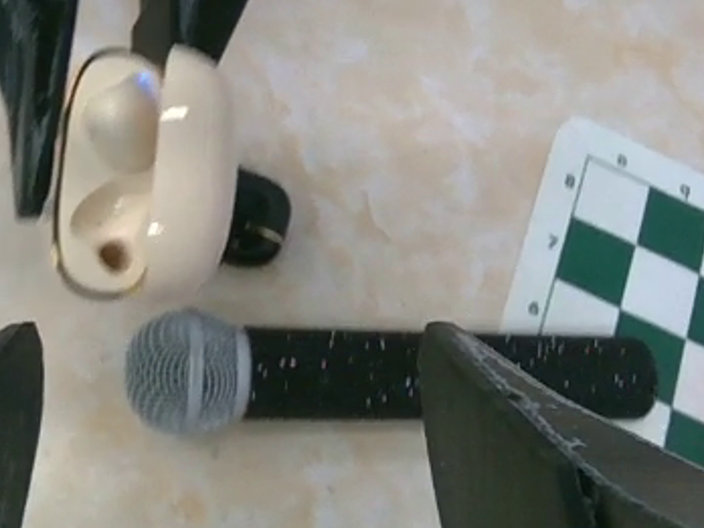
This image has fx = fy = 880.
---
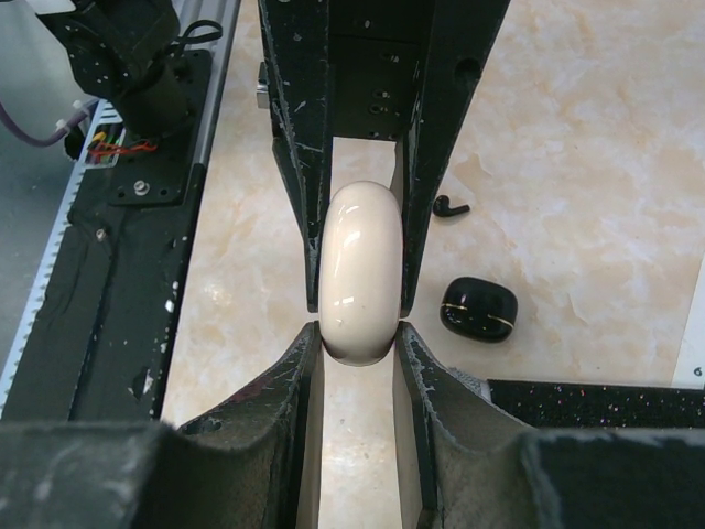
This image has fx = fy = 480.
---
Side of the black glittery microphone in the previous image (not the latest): left.
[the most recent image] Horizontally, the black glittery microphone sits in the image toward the right.
